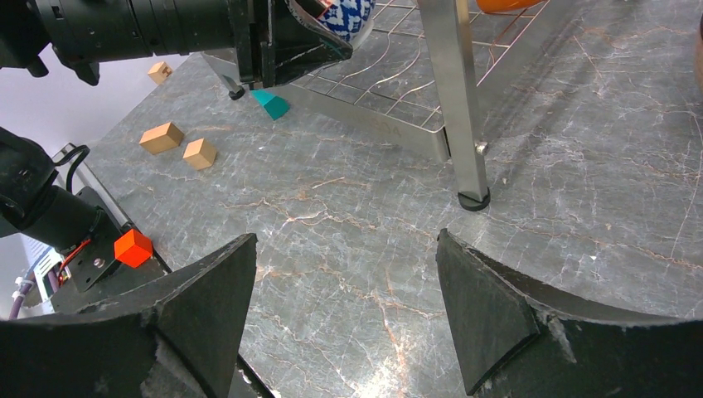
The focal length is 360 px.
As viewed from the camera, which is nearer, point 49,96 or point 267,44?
point 267,44

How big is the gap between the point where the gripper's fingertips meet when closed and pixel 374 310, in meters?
0.124

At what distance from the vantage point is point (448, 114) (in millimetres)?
207

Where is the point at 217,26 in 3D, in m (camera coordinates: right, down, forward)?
(-0.089, -0.116, 0.239)

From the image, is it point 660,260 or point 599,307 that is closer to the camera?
point 599,307

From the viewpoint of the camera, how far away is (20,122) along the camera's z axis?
600 mm

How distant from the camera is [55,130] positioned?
635 mm

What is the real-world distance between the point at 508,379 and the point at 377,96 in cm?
34.1

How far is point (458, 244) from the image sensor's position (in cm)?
12.5

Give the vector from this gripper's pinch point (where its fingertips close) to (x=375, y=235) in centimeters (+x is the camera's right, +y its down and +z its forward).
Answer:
(2.3, 1.1, 14.0)

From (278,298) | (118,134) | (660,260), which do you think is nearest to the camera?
(660,260)

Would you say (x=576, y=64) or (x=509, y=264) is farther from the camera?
(x=576, y=64)

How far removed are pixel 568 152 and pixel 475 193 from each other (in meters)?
0.078

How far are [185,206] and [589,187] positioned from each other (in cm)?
39.3

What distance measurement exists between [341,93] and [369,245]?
207mm

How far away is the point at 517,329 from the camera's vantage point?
0.077 m

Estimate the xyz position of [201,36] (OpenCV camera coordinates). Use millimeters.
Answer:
(-101, -110, 241)

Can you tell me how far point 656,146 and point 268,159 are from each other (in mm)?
338

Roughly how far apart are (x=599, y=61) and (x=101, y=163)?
0.658 meters

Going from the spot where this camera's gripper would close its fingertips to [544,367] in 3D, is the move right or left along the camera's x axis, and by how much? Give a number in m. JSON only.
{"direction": "right", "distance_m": 0.038}

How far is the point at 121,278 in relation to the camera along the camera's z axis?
1.245ft

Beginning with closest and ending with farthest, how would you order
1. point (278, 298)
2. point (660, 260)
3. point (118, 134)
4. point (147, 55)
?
1. point (660, 260)
2. point (147, 55)
3. point (278, 298)
4. point (118, 134)

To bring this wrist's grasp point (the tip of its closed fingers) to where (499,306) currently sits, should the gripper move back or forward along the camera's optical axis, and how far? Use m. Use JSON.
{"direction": "back", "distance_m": 0.063}

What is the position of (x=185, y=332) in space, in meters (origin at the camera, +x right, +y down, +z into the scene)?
(-0.039, 0.031, 0.084)

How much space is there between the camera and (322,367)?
24.6 cm

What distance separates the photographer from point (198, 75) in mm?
604

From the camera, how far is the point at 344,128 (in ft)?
1.244
